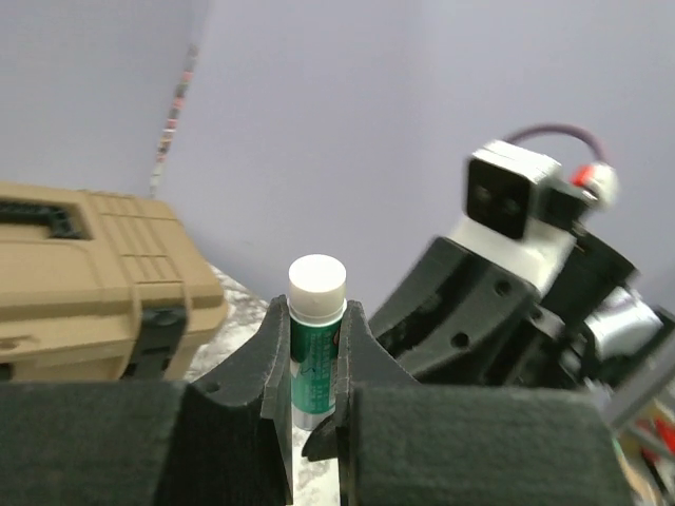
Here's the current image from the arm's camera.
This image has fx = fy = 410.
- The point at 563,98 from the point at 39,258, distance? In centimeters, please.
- Around 73.0 cm
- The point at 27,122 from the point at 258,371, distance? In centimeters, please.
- Around 73.6 cm
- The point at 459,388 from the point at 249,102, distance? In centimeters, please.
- Around 87.6 cm
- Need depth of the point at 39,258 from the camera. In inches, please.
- Around 15.3 in
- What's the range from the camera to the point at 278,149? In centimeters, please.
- Around 83.1 cm
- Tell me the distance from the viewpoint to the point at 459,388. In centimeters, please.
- Around 3.4 cm
